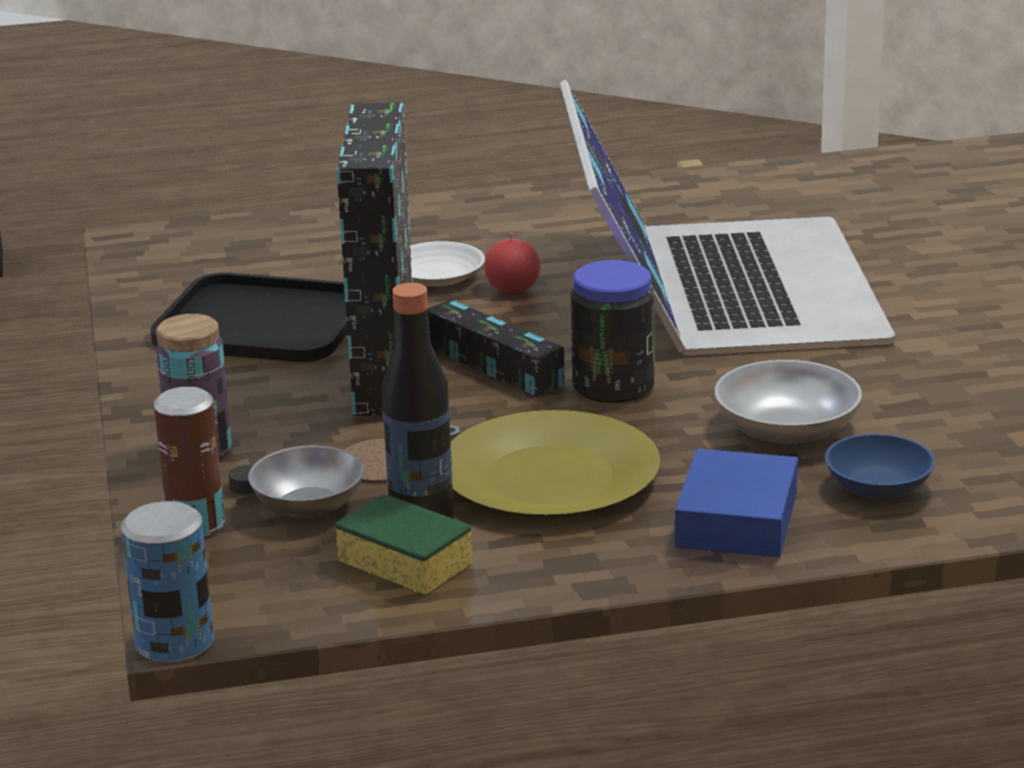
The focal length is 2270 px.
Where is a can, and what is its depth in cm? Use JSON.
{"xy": [190, 453], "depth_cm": 203.2}
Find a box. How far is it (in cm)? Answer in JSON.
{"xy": [373, 242], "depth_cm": 220.5}
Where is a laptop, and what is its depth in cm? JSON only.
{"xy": [739, 272], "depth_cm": 255.5}
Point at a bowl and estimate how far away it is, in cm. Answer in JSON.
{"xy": [444, 263], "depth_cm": 262.4}
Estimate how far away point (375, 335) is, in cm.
224.9
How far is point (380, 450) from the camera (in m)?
2.213
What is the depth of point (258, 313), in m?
2.517
